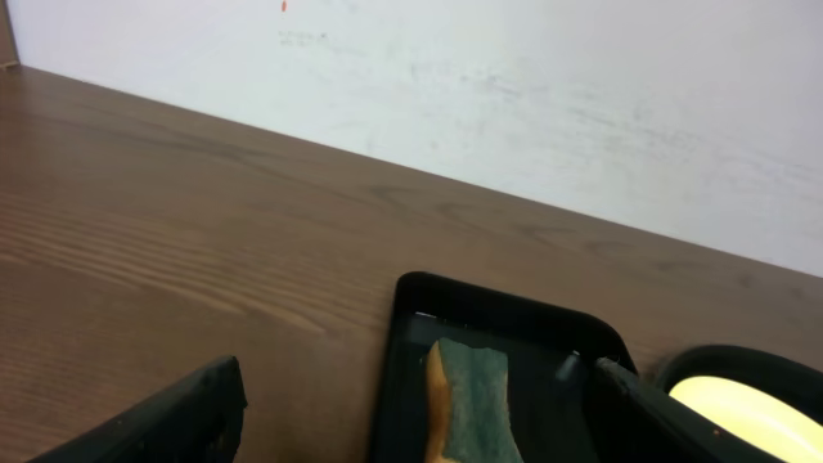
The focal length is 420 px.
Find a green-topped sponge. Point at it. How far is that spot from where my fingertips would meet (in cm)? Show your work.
Where the fingertips would meet: at (408, 380), depth ≈ 9.5 cm
Green-topped sponge: at (467, 372), depth ≈ 27.6 cm
Ahead = object depth − fingertip depth = 27.6 − 9.5 = 18.1 cm
Right of the fingertips ≈ 3.7 cm
Down from the fingertips ≈ 5.9 cm
Straight-line distance = √(ahead² + right² + down²) = √(18.1² + 3.7² + 5.9²) = 19.4 cm
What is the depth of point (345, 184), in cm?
50.9
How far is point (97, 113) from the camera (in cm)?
48.2
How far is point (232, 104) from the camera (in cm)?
55.4
